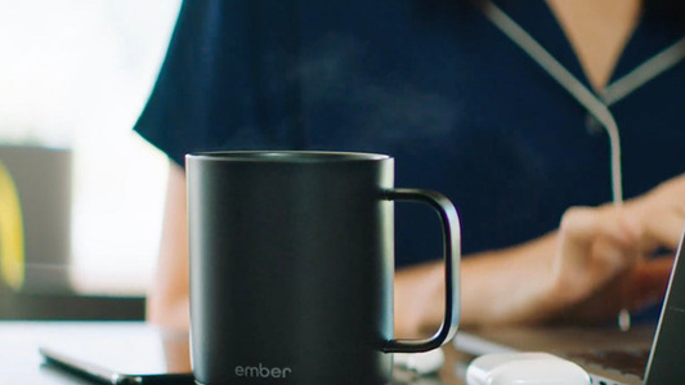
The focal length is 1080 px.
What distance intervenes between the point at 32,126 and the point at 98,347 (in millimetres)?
3560

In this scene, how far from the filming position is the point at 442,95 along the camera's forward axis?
1416 millimetres

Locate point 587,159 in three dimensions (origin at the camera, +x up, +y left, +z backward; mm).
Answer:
(44, -323, -1414)

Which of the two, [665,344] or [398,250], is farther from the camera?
[398,250]

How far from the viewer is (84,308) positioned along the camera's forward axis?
2912 millimetres

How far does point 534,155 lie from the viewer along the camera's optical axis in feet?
4.65

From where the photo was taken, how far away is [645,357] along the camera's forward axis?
0.71 m

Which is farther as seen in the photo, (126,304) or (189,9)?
(126,304)

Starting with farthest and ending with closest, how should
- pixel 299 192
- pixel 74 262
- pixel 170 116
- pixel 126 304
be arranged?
pixel 74 262 > pixel 126 304 > pixel 170 116 > pixel 299 192

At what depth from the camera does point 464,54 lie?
1.43 metres

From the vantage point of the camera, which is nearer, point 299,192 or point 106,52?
point 299,192

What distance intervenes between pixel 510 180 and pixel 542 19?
0.22 m

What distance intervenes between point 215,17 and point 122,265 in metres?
2.96

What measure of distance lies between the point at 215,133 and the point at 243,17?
0.54 feet

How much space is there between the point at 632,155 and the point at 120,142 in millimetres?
3074

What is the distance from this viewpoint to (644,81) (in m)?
1.43

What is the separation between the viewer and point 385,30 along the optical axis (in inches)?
55.8

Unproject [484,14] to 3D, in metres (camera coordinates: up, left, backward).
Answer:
(0.23, -0.19, -1.42)

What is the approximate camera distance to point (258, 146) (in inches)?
55.2

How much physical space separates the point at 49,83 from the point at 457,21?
3111mm

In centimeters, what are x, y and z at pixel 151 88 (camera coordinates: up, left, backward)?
(13, 23, -133)

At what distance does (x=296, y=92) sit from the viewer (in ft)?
4.66

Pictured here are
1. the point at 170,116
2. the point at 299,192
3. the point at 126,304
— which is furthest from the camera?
the point at 126,304
